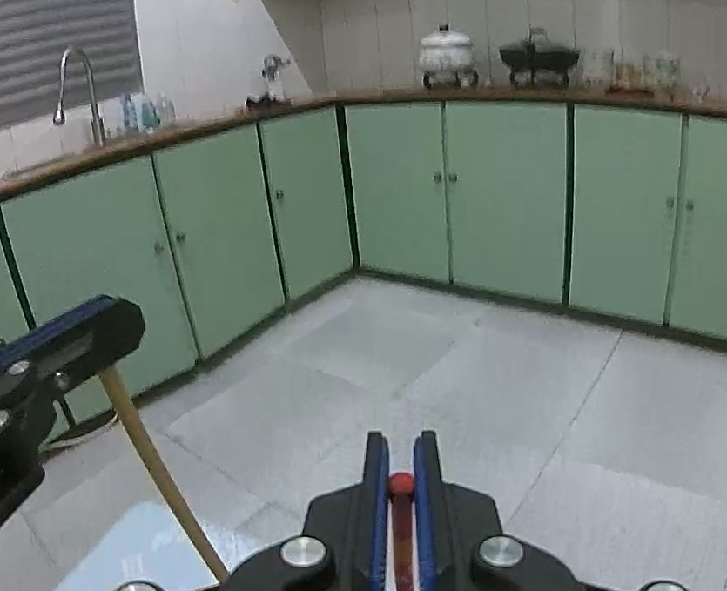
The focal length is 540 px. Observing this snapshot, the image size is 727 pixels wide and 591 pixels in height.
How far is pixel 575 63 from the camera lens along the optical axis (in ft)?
5.583

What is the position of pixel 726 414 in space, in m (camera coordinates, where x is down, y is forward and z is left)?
(0.322, 1.200, -0.997)

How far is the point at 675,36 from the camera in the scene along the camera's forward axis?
1.603 meters

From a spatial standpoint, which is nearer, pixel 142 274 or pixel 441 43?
pixel 142 274

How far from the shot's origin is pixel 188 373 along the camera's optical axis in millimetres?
1761

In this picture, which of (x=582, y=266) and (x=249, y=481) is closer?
(x=249, y=481)

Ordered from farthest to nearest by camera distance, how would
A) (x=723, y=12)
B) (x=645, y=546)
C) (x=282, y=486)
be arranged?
(x=723, y=12), (x=282, y=486), (x=645, y=546)

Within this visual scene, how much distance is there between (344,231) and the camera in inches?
88.80

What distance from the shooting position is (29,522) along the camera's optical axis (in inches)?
44.35

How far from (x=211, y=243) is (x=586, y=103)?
126.8 centimetres

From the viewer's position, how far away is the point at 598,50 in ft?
4.867

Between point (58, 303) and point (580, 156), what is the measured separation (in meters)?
1.619

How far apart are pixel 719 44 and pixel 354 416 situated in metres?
1.854

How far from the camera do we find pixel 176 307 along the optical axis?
63.85 inches

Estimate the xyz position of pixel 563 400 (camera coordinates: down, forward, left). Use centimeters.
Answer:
(29.1, 139.2, -55.5)

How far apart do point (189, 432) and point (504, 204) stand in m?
1.270

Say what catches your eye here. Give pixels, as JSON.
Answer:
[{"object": "red-topped chopstick", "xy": [402, 585]}]

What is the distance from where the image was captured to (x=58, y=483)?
1.270 m
